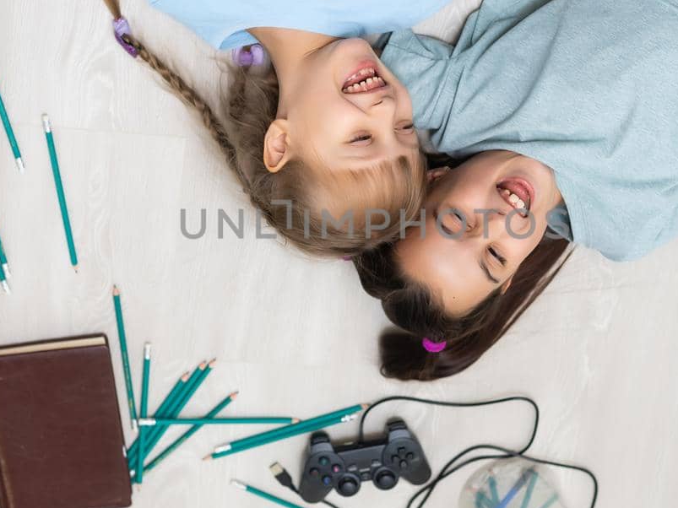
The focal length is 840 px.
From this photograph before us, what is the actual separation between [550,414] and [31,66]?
0.86 metres

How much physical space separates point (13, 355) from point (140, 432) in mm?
197

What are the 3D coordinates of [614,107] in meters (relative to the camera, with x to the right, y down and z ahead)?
(0.33, -0.18, 1.00)

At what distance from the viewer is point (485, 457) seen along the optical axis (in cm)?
119

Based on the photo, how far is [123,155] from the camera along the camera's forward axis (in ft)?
3.70

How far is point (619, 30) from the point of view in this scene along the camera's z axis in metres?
1.00

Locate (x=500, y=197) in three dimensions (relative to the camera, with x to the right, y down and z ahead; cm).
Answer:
(19, -7, 98)

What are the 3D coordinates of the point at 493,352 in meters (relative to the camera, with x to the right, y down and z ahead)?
(0.22, 0.14, 1.18)

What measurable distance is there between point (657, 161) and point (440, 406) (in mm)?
447

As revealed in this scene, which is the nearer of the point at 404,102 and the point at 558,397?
the point at 404,102

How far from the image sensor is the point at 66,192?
44.5 inches

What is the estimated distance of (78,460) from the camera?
45.5 inches

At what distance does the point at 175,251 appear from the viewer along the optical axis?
115cm

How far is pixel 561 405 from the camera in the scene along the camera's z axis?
1194mm

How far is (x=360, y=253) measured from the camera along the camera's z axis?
41.0 inches

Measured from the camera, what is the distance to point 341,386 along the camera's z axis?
1.18m

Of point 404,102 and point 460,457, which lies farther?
point 460,457

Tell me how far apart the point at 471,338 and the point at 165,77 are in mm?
534

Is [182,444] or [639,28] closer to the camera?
[639,28]

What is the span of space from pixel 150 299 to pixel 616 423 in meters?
0.68

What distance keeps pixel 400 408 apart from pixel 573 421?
251mm
